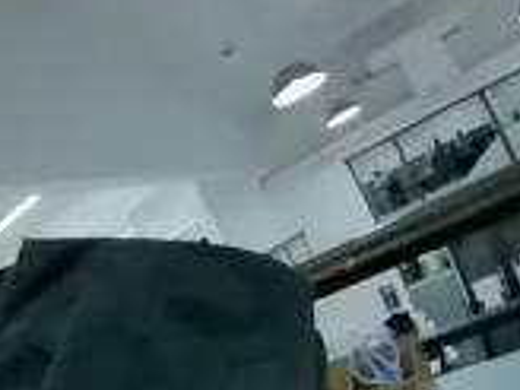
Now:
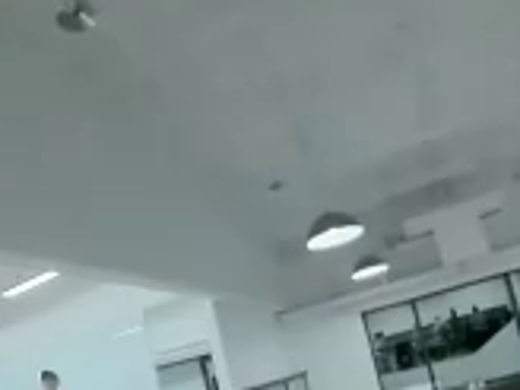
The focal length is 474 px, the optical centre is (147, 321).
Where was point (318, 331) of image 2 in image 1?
[306, 187]
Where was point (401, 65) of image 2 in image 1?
out of view
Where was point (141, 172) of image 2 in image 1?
[89, 75]
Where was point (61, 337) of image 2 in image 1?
hidden
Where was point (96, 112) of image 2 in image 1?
[27, 27]
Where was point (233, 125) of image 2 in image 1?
[168, 2]
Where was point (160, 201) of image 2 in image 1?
[115, 98]
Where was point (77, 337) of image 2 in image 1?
hidden
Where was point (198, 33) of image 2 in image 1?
out of view
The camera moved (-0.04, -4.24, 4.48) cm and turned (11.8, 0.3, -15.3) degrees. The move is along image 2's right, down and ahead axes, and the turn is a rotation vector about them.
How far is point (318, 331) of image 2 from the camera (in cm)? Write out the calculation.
Same point in image 1: (306, 187)
Lens distortion: too large to triangulate
Depth ≈ 625.4 cm
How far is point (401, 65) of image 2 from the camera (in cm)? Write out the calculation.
Same point in image 1: out of view, so can't triangulate
Depth ≈ 331.1 cm
